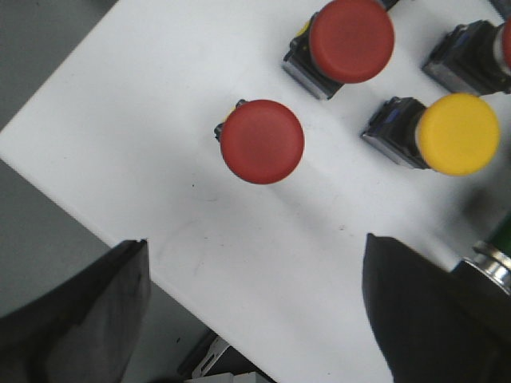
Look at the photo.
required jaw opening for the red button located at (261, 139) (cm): 4
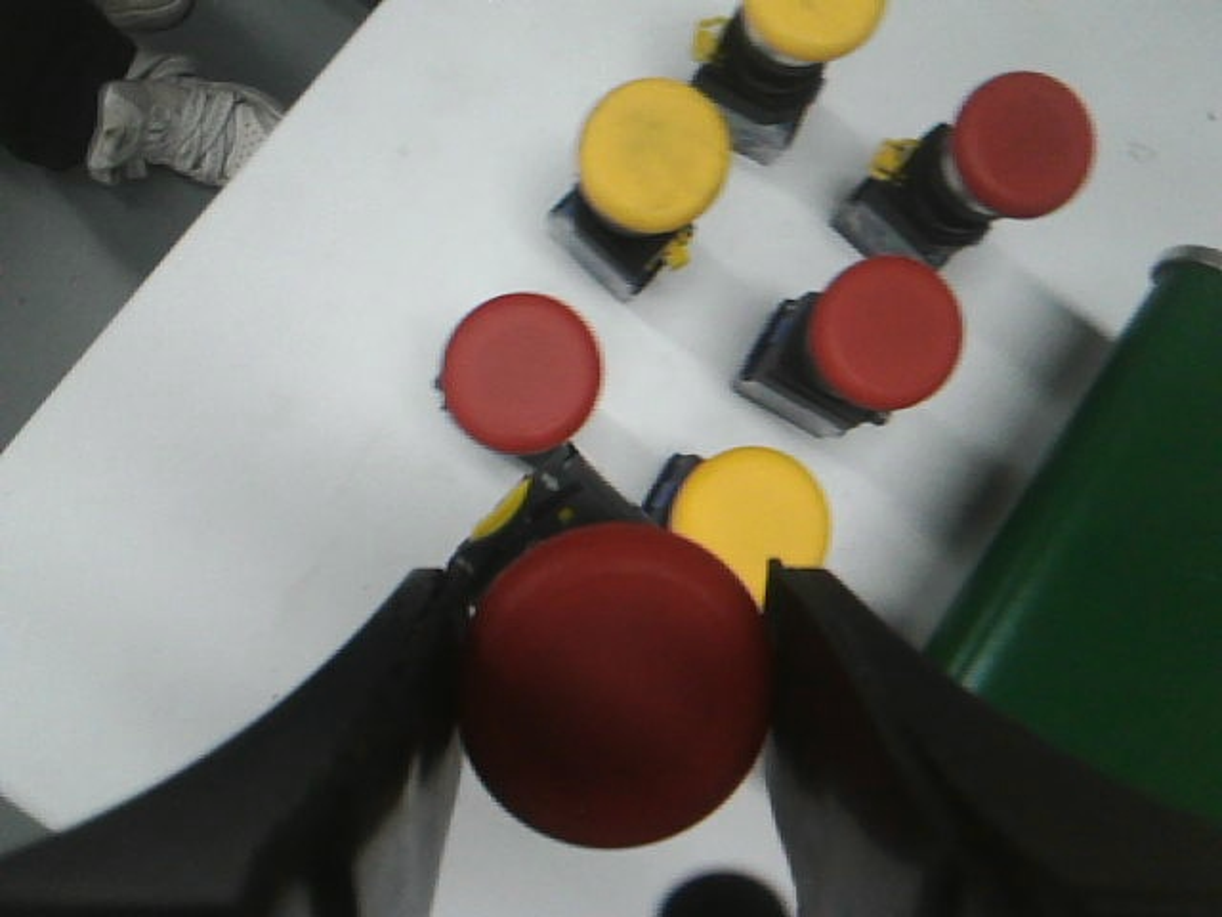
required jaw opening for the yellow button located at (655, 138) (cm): 4
